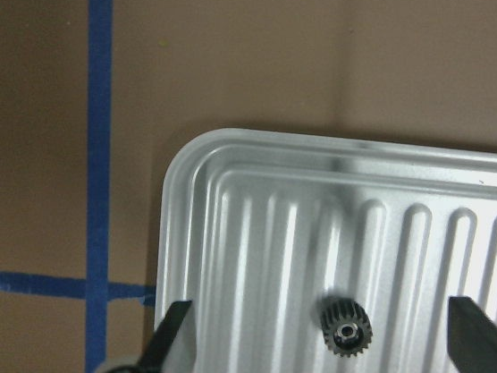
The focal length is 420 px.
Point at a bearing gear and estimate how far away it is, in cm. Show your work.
Location: (346, 327)
Endpoints: (323, 333), (369, 321)
Size in pixels = sqrt((369 - 323)^2 + (333 - 321)^2) = 48 px
Actual size ≈ 2.1 cm
Depth = focal length * actual size / size in pixels = 420 * 2.1 / 48 = 18.4 cm
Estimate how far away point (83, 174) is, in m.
0.18
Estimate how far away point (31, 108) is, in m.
0.18
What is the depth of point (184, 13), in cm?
17.3
